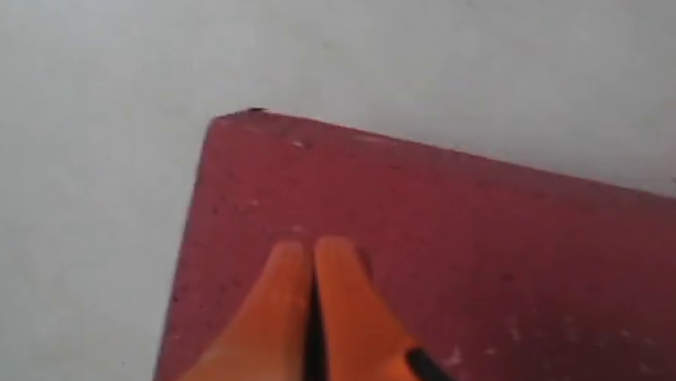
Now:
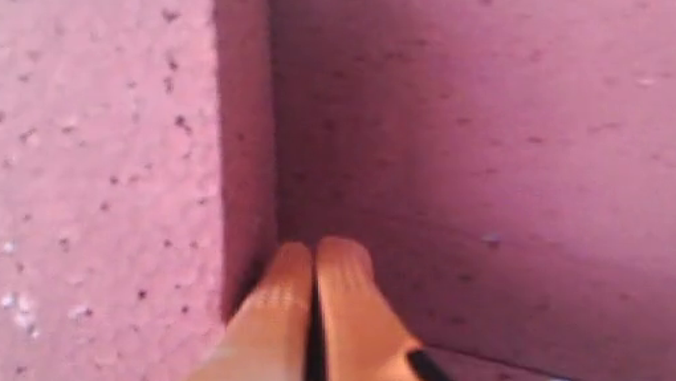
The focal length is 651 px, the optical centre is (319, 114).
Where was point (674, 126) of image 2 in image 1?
out of view
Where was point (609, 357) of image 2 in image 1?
out of view
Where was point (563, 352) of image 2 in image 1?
out of view
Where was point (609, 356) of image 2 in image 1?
out of view
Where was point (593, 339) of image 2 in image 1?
out of view
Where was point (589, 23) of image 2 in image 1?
out of view
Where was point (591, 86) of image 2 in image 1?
out of view
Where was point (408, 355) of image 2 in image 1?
on the gripper
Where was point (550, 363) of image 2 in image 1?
out of view
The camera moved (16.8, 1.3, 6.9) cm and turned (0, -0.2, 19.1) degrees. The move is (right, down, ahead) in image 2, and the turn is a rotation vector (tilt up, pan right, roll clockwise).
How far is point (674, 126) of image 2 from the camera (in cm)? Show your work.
In image 1: out of view, so can't triangulate
Depth by eye ≈ 13.5 cm
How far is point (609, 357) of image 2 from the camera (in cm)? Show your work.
In image 1: out of view, so can't triangulate
Depth by eye ≈ 14.4 cm
